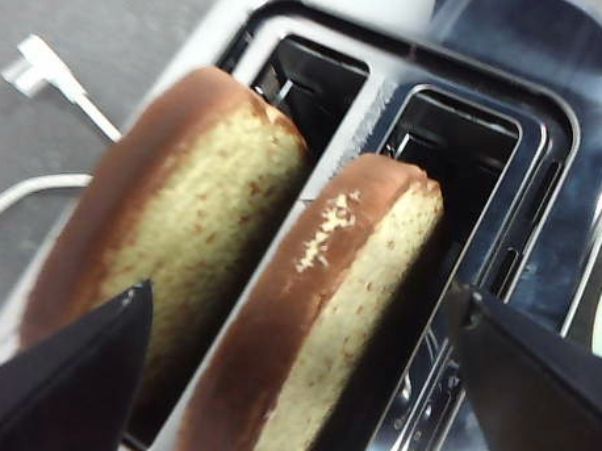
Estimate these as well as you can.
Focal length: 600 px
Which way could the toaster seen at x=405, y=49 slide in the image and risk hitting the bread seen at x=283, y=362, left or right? Left.
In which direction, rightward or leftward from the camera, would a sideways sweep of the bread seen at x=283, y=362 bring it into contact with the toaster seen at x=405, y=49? Rightward.
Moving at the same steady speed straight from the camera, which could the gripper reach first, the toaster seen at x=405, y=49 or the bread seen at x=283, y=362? The bread.
